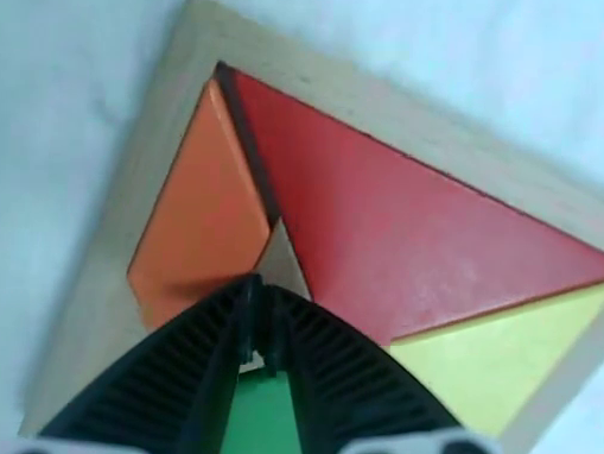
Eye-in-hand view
[INFO] the spot at pixel (18, 427) depth value: 13.8 cm.
[INFO] the tray @ (101, 272) depth value: 12.0 cm.
[INFO] the spot at pixel (520, 106) depth value: 10.7 cm.
[INFO] the spot at pixel (526, 90) depth value: 10.6 cm.
[INFO] the spot at pixel (313, 143) depth value: 10.7 cm.
[INFO] the spot at pixel (409, 285) depth value: 12.0 cm.
